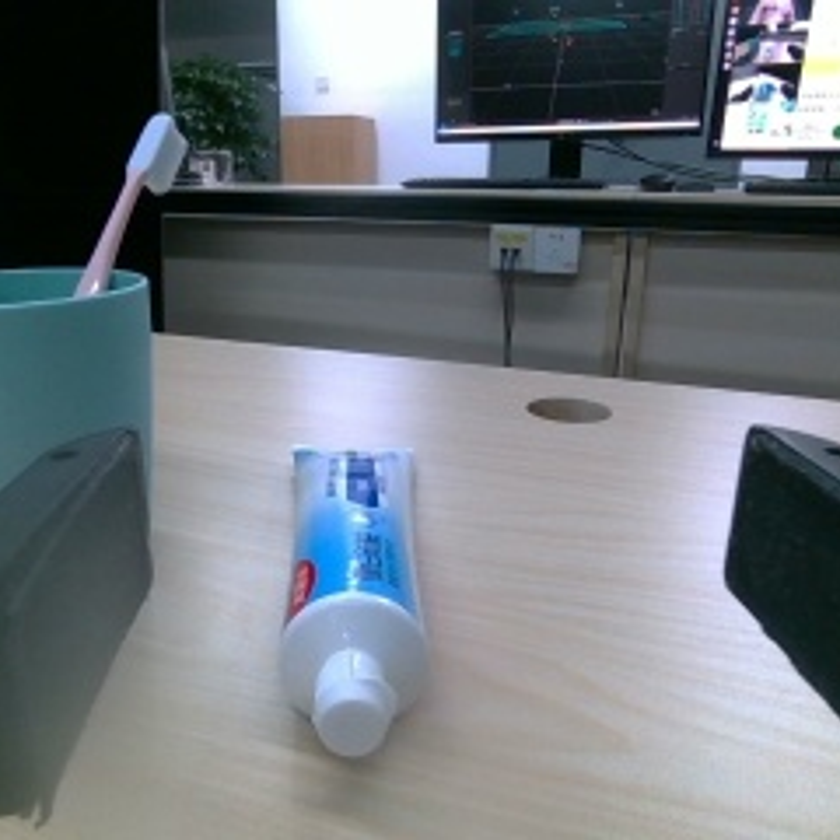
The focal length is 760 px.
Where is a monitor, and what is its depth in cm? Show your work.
Position in the image: (561, 71)
Opposite edges: (435, 89), (705, 89)
Size in pixels = 705 − 435 = 270 px
Physical size ≈ 58.5 cm
Distance from the camera = focal length × physical size ÷ size in pixels = 760 × 58.5 ÷ 270 = 164.7 cm
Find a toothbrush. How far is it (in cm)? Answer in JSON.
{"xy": [159, 148], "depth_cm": 29.0}
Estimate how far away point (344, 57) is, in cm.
269.1
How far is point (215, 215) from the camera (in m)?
1.545
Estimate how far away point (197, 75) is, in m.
2.347
